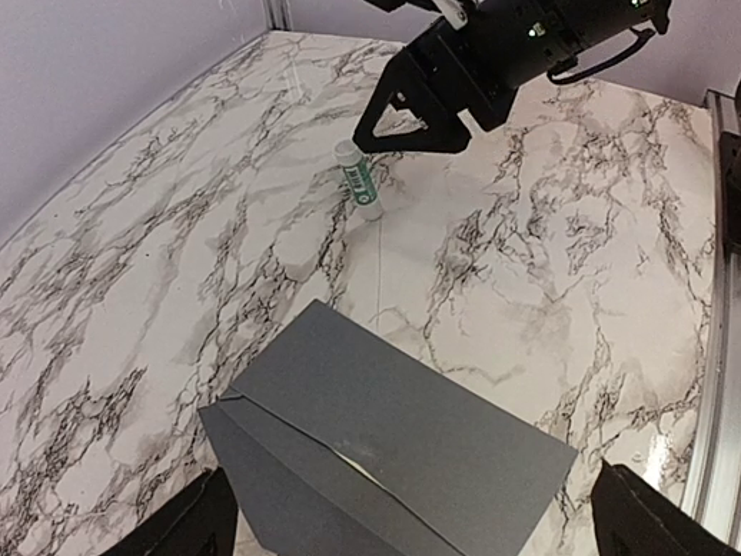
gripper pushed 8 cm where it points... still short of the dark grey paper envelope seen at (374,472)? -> yes
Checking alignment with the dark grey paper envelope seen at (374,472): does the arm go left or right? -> left
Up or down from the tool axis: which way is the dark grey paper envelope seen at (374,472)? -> down
